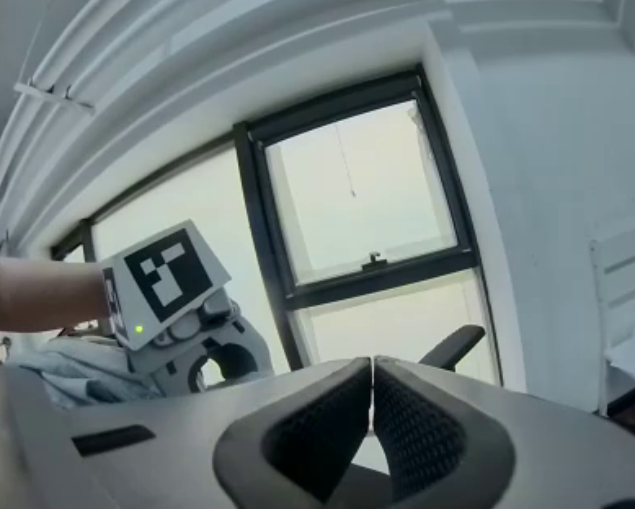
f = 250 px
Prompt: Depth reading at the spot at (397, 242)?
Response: 104.4cm or so.

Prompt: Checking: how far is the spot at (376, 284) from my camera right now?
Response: Its depth is about 104.5cm.

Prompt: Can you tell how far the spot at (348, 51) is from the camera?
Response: Roughly 77.5cm from the viewpoint.

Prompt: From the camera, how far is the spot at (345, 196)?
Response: Maybe 109.9cm.

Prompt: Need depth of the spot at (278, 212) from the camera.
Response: The spot at (278, 212) sits about 119.0cm away.

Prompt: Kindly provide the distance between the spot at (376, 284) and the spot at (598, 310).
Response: 89.8cm

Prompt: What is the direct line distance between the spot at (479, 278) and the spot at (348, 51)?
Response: Roughly 108.1cm.

